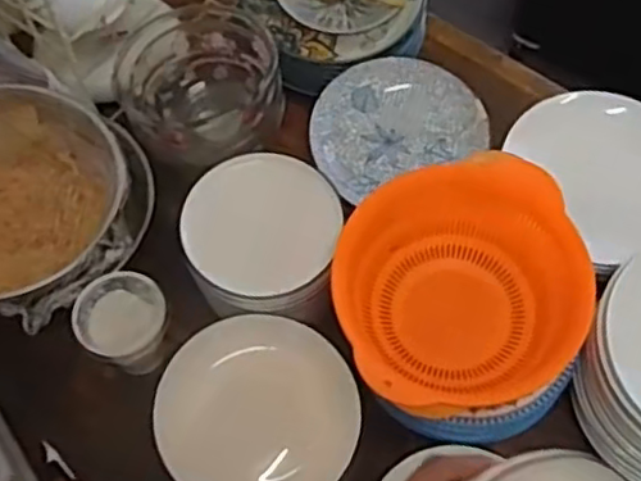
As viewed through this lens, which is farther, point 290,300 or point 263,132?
point 263,132

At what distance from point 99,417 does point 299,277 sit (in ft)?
1.049

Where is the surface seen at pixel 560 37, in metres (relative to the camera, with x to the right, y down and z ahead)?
(0.527, -0.443, 1.785)

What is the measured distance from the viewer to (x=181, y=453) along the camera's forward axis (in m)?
0.781

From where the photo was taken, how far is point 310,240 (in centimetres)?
83.6

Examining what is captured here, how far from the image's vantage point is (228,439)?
0.794 m

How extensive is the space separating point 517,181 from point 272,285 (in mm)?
269

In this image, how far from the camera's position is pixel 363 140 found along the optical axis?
936 mm

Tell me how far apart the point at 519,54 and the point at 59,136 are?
4.290 ft

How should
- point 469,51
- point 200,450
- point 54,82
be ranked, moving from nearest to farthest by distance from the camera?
point 200,450, point 54,82, point 469,51

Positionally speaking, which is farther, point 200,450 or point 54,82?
point 54,82

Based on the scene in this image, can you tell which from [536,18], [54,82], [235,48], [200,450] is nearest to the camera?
[200,450]

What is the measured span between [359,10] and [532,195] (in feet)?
1.253

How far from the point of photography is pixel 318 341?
0.821 metres

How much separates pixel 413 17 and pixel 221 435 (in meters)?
0.550

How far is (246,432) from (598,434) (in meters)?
0.350

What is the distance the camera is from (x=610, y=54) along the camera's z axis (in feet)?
5.662

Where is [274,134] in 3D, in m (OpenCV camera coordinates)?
(-0.054, -0.125, 0.964)

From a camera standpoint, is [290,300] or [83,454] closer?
[290,300]

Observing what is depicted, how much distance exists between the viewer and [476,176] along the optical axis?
76.5cm

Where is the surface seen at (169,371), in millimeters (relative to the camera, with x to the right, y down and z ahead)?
(-149, 129, 799)

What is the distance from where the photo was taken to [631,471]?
77.4 cm

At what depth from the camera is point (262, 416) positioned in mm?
803
